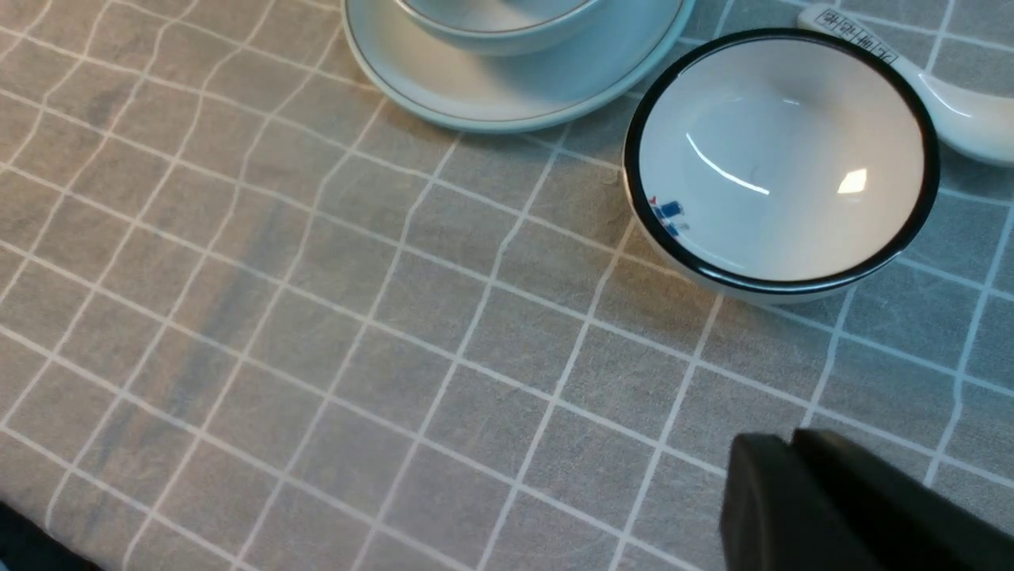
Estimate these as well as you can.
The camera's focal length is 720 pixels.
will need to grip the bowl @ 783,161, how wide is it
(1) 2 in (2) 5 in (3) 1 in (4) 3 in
2

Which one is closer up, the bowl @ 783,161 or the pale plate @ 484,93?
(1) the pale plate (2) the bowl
2

